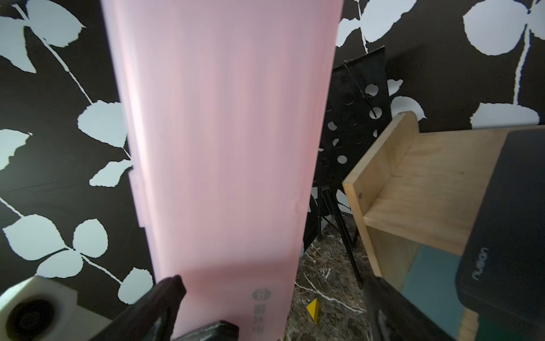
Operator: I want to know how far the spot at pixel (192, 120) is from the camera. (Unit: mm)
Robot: 75 mm
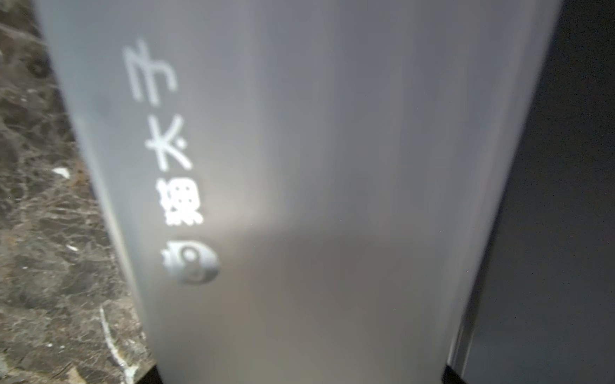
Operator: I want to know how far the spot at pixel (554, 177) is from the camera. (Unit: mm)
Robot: 93 mm
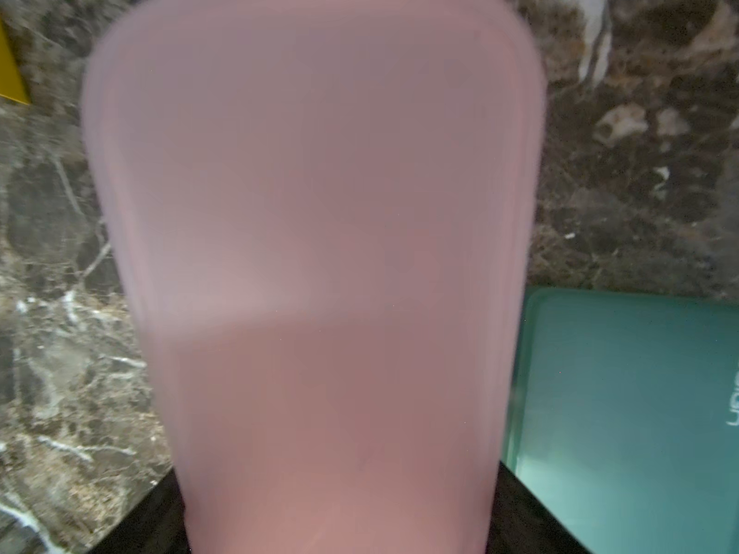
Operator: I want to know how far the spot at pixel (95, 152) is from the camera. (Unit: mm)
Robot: 162 mm
